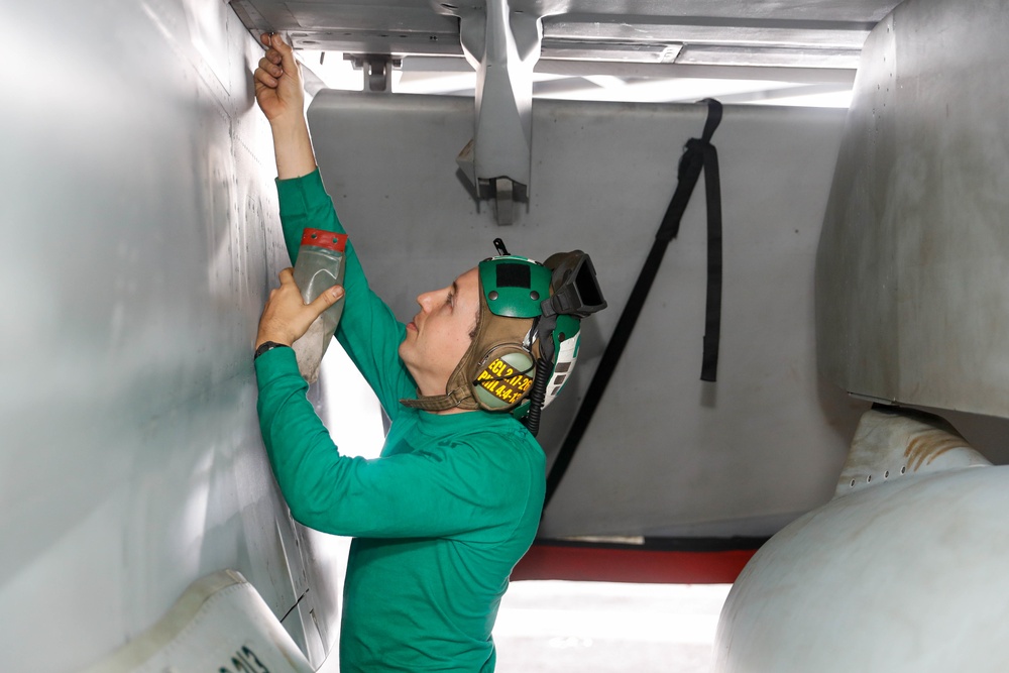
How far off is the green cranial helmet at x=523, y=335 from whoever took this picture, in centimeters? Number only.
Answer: 175.5
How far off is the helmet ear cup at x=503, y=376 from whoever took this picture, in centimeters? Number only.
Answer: 170.6
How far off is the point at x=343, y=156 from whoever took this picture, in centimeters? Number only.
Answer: 226.0
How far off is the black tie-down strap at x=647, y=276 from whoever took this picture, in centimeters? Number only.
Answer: 235.9
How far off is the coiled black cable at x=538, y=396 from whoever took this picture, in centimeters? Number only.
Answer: 177.8
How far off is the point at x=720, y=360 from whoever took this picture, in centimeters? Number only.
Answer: 242.1
